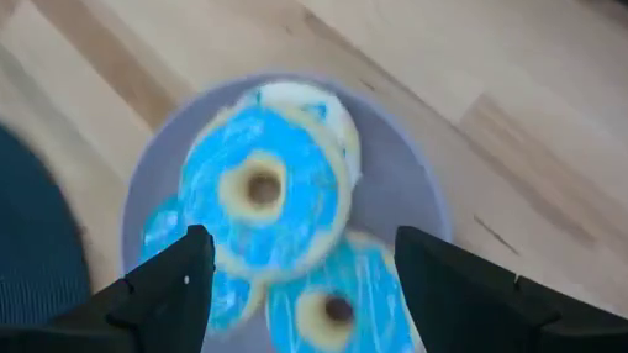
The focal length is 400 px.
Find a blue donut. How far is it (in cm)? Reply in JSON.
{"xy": [262, 140], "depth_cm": 17.5}
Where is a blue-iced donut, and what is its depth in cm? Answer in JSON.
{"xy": [342, 330], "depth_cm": 19.3}
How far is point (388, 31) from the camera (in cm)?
22.5
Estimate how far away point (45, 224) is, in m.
0.301
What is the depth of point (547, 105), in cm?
19.7
